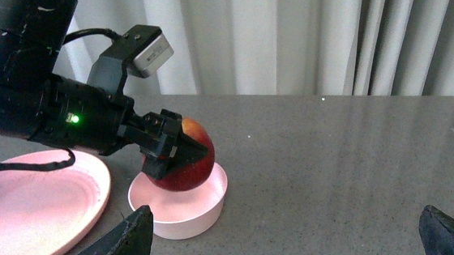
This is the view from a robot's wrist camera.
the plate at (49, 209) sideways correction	left: 28.5cm
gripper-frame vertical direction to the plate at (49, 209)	down
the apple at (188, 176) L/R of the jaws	left
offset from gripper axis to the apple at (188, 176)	left: 8.8cm, down: 14.5cm
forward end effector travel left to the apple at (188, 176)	21.8cm
